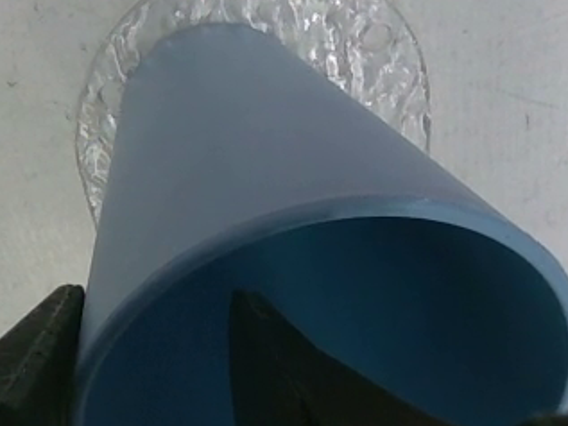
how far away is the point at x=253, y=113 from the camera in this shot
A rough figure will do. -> 137 millimetres
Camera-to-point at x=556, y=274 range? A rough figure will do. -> 111 millimetres
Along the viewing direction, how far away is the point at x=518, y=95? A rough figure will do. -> 253 millimetres
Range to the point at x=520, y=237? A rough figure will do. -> 105 millimetres
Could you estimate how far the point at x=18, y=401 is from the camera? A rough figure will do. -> 81 millimetres
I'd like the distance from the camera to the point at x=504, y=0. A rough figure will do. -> 233 millimetres
